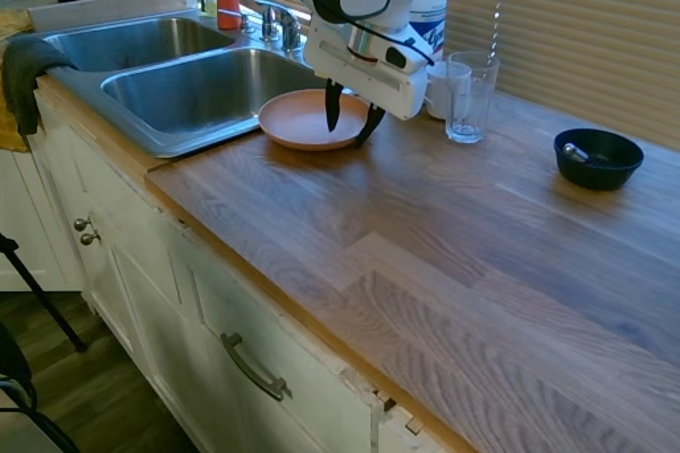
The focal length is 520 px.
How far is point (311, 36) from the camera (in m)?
0.769
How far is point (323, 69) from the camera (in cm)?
78.6
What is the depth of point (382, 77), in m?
0.736
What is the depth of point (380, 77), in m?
0.739
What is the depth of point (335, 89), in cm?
80.0
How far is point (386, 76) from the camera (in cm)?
73.2
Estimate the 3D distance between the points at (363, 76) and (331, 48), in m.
0.064
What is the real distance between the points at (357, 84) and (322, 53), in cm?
7.2
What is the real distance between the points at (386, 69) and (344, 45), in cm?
8.0
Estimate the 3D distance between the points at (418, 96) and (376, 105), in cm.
7.6
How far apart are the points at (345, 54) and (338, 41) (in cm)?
2.2
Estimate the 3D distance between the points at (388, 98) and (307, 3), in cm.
19.1
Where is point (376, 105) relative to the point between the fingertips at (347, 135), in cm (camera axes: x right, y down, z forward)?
4.7, -3.9, -7.6
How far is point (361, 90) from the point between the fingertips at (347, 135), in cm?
10.5
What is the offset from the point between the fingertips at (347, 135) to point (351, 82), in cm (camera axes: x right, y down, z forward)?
1.0, -7.1, -7.9
